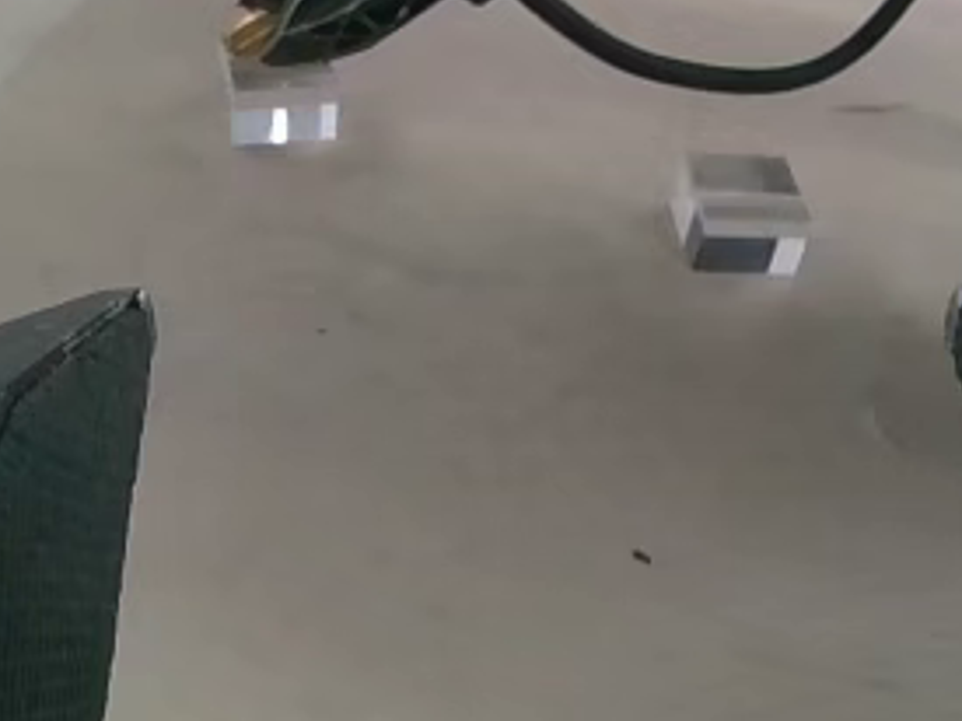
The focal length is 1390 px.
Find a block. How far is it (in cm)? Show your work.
Position in the image: (743, 215)
Endpoints: (673, 215), (806, 215)
Apparent size = 806 - 673 = 133 px
True size ~ 3.3 cm
Depth = focal length * true size / apparent size = 1390 * 3.3 / 133 = 34.5 cm
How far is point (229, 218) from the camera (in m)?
0.354
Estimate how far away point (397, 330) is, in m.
0.327
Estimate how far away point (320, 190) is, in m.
0.366
